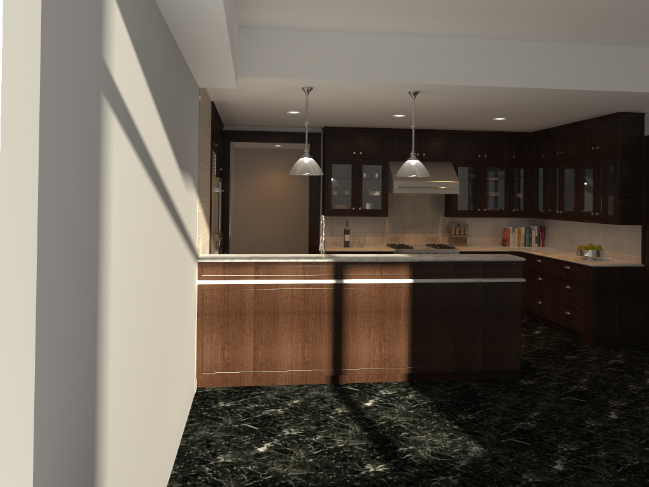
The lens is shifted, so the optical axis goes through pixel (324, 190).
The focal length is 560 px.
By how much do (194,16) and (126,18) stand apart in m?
0.80

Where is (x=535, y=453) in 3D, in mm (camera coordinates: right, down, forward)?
(1341, 1668, 3550)

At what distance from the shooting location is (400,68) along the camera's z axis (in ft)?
15.7

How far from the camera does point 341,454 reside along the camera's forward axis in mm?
3508

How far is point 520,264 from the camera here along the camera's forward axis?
497 centimetres

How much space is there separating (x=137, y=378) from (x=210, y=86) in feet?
9.10

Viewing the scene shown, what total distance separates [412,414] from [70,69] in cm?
364

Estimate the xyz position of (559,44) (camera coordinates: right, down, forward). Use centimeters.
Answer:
(208, -129, 495)

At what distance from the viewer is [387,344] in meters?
4.82

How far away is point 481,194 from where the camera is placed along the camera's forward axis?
26.5ft

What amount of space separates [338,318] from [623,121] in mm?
3972

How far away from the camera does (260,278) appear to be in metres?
4.69

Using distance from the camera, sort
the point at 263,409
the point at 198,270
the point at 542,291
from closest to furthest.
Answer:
the point at 263,409 → the point at 198,270 → the point at 542,291

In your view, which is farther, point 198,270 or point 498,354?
point 498,354

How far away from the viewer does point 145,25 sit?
232cm

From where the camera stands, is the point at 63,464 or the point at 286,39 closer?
the point at 63,464

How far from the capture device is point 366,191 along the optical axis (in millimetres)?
7873

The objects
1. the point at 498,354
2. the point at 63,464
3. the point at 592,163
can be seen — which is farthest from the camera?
the point at 592,163

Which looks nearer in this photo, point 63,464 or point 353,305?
point 63,464

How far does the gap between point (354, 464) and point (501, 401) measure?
5.40 feet

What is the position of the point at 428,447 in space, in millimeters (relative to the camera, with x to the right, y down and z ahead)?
(670, 1660, 3620)

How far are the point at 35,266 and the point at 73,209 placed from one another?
52 cm

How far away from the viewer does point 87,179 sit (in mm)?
1543
